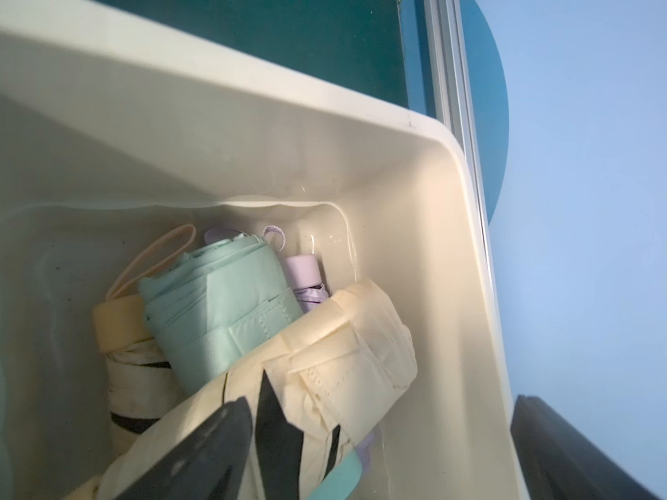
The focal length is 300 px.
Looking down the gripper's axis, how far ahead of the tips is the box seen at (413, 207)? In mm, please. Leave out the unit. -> 118
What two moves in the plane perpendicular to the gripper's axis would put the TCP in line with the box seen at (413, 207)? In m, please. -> 0.021 right, 0.029 up
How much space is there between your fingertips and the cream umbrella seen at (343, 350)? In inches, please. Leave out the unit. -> 1.4
